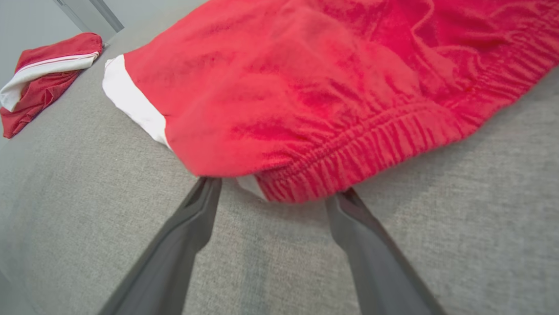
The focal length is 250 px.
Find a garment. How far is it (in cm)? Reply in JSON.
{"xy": [334, 70], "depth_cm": 9.3}
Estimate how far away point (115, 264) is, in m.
0.154
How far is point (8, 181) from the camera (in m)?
0.302
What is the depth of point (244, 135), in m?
0.094
